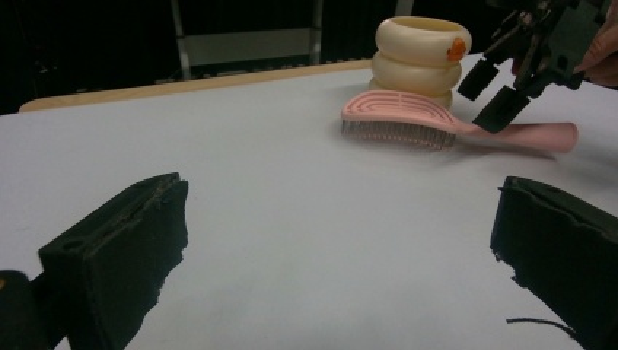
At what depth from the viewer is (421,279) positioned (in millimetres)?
194

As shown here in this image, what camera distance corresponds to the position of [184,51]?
5.151 ft

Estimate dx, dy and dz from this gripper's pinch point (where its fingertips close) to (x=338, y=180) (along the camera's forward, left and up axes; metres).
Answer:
(0.157, -0.016, 0.004)

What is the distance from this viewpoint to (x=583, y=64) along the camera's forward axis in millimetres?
260

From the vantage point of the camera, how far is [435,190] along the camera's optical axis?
26.7 centimetres

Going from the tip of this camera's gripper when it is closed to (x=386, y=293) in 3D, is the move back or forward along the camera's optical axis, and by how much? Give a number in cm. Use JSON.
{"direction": "forward", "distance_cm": 7.1}

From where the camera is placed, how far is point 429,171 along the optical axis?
0.949ft

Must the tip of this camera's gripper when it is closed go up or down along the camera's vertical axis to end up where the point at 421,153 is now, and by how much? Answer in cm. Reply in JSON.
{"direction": "up", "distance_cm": 2.9}

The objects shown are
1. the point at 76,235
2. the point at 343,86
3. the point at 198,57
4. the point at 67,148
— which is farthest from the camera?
the point at 198,57

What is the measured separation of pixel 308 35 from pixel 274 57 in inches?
9.25

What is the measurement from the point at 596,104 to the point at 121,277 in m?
0.601

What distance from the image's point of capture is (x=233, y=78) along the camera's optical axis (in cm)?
51.4

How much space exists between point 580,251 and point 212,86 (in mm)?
489

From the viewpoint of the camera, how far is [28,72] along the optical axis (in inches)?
43.68

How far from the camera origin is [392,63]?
0.344 m

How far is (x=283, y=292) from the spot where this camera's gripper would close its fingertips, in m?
0.094

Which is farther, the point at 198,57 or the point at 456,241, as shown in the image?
the point at 198,57

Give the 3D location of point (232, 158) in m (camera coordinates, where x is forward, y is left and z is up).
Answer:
(0.290, 0.070, 0.016)

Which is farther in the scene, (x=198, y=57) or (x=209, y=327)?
(x=198, y=57)

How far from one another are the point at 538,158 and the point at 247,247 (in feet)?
0.992

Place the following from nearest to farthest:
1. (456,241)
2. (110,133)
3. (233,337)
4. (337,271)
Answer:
(233,337), (337,271), (456,241), (110,133)

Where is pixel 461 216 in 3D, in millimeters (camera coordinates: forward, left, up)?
(242, -117, -31)

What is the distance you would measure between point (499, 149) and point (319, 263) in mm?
246

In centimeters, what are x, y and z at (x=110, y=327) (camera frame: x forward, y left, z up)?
(6.2, 3.9, -3.0)

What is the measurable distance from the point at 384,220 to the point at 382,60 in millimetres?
203

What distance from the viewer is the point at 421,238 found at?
0.727ft

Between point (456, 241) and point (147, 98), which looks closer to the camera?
point (456, 241)
